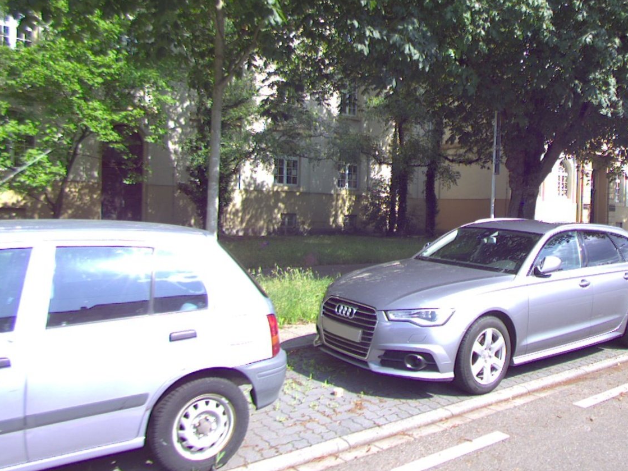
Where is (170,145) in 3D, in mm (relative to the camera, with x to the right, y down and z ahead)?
(-6365, -3925, 26276)

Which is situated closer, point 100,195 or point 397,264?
point 397,264

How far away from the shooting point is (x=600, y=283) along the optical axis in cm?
565

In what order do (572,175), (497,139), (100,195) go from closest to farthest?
(497,139) < (100,195) < (572,175)

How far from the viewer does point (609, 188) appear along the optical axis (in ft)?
113

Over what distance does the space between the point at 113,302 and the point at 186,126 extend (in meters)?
23.1

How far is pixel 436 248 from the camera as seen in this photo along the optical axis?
6.40 metres

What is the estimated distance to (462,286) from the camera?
15.5 ft

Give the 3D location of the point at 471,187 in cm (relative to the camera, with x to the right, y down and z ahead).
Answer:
(933, -273, 3207)

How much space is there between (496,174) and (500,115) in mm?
1060

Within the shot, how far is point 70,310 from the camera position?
4.34 meters

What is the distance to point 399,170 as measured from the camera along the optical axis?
92.3 feet

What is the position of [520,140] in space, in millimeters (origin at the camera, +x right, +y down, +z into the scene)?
(4088, -1818, 10545)

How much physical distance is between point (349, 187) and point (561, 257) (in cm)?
2601

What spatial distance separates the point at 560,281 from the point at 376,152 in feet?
74.5

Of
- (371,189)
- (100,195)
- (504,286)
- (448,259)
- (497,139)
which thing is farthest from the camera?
(371,189)

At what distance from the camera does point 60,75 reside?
54.8 ft

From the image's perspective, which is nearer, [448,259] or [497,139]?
[448,259]

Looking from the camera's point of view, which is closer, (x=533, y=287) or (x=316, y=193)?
(x=533, y=287)

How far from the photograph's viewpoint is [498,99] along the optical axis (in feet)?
29.8

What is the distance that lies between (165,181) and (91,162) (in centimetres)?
303

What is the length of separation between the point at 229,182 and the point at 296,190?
22.2 feet

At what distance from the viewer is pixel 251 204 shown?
2838 centimetres
